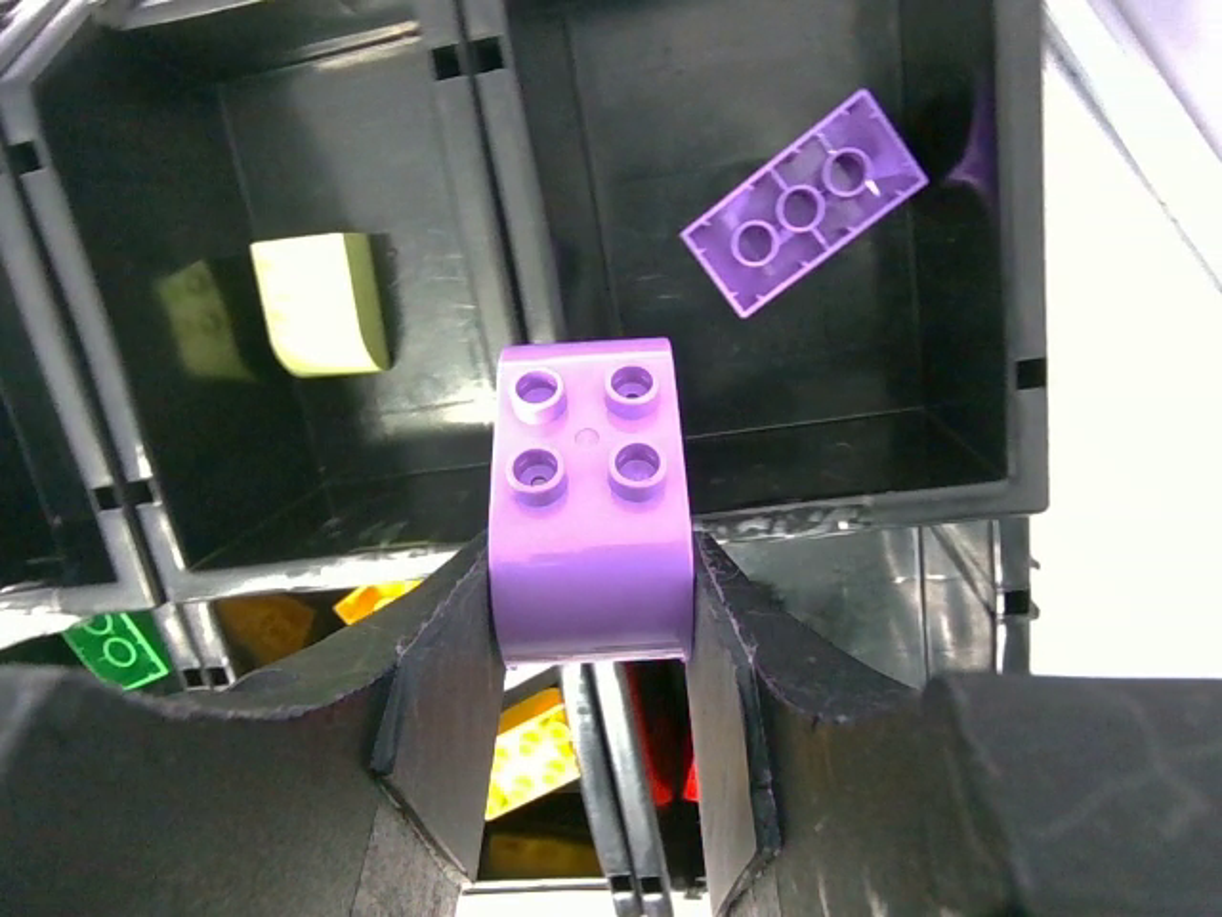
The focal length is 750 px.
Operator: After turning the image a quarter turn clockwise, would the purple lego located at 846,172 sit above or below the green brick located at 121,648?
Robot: below
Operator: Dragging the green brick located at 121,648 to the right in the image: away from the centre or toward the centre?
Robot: toward the centre
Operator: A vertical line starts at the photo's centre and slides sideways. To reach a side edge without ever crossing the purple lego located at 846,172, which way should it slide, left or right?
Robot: left
